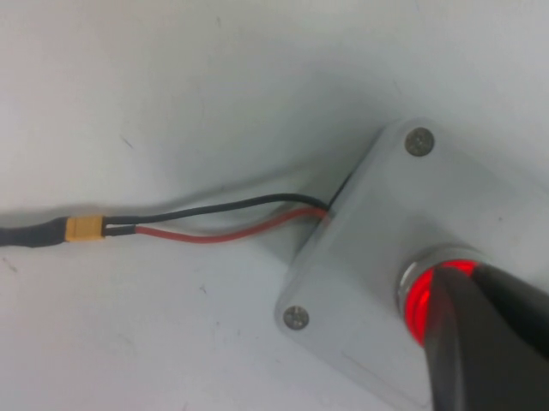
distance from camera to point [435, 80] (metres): 0.18
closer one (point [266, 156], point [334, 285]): point [334, 285]
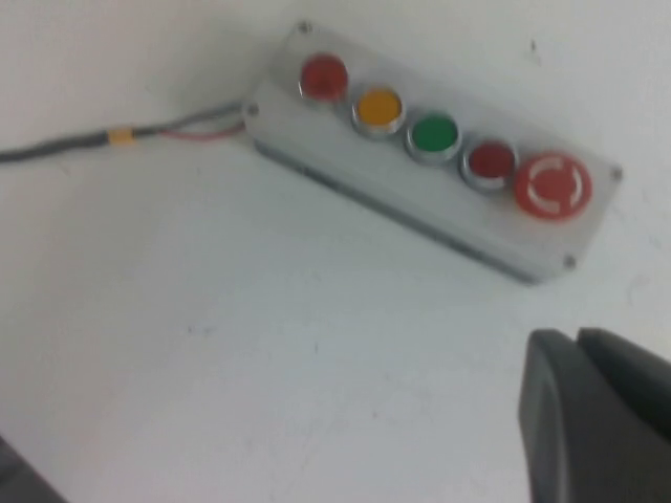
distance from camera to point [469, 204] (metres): 0.35
